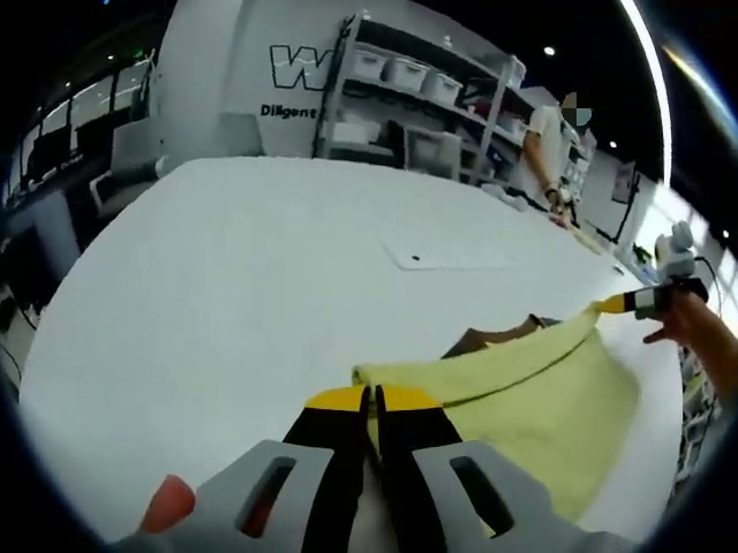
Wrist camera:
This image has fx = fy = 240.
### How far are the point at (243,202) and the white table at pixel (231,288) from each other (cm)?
21.6 centimetres

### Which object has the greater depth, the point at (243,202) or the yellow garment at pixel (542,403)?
The point at (243,202)

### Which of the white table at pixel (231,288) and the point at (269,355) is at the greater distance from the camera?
The white table at pixel (231,288)

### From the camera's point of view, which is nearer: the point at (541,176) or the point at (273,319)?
The point at (273,319)

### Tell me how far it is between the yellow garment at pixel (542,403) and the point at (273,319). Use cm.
23.2 centimetres

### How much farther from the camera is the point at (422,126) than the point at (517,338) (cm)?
206.9 centimetres

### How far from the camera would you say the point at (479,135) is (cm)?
243.4 centimetres

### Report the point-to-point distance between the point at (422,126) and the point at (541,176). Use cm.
167.0 centimetres

